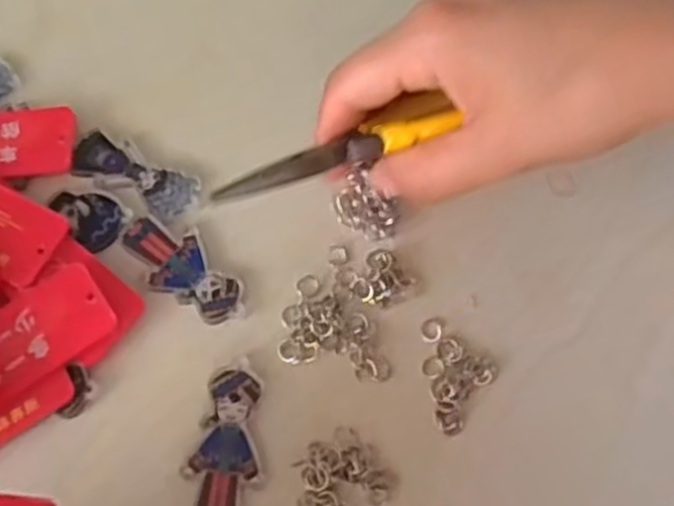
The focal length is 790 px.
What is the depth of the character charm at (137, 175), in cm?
30.5
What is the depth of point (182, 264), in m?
0.28
